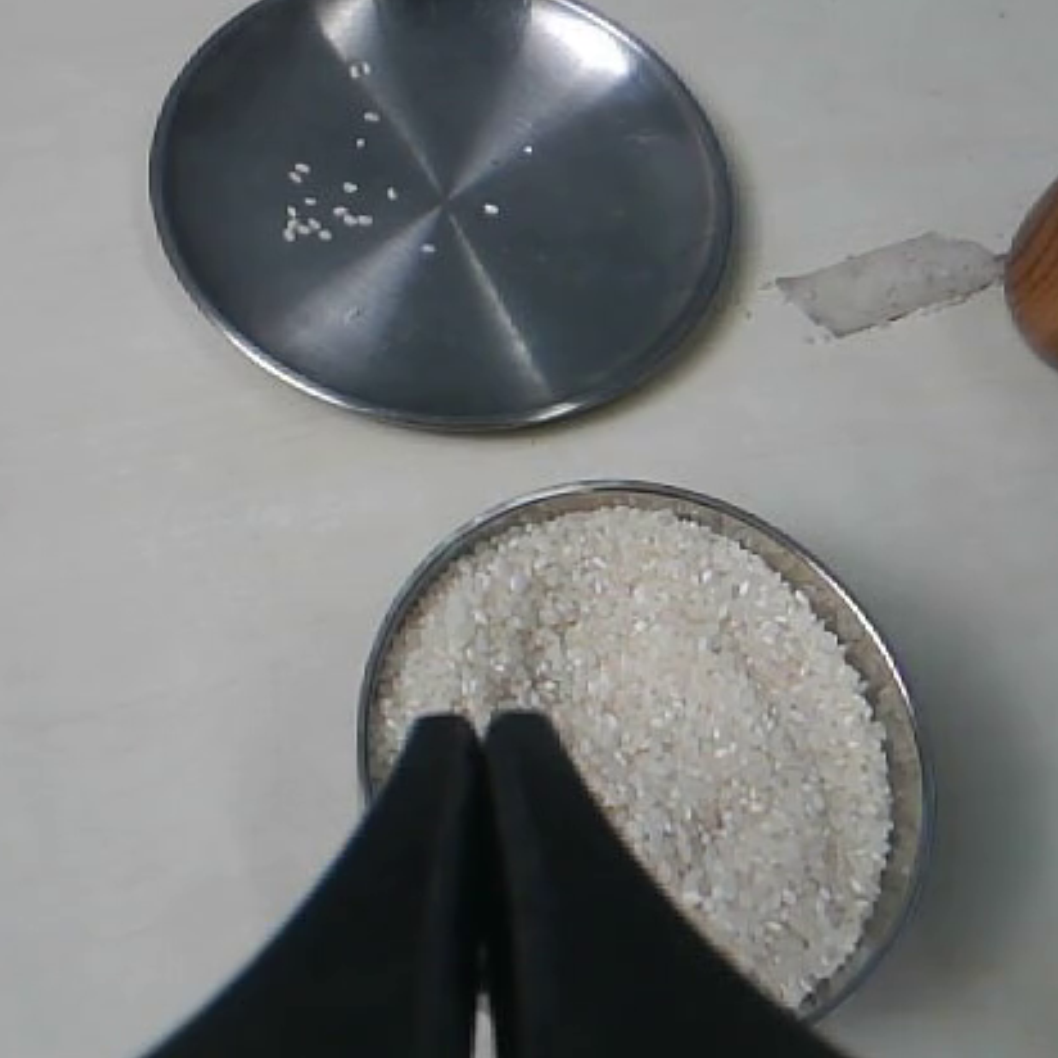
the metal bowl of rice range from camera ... 0.320 m
